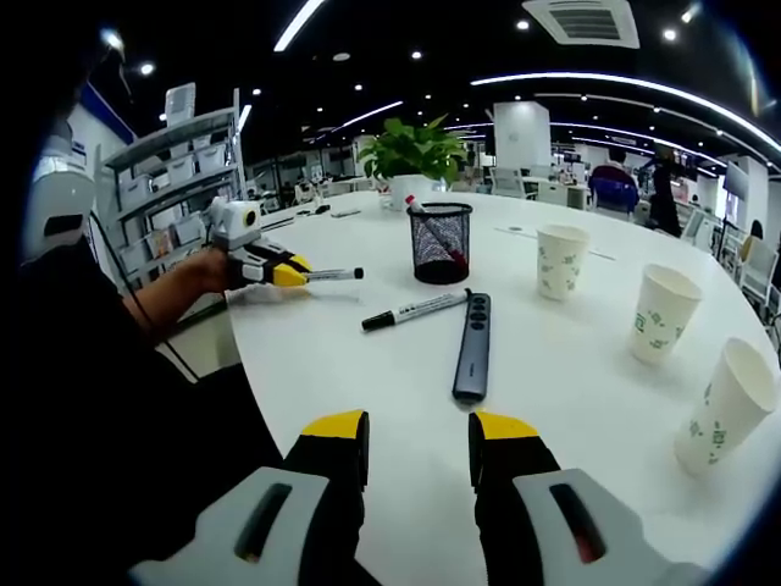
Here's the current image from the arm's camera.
Input: Which of the potted plant at (413, 158) or the marker at (392, 318) could a straight wire from the camera reach only using the longer length?
1) the potted plant
2) the marker
Output: 1
Input: Adding atmospheric haze in post, where far objects fade toward gray, which of the potted plant at (413, 158) or the marker at (392, 318) would fade more toward gray?
1) the potted plant
2) the marker
Output: 1
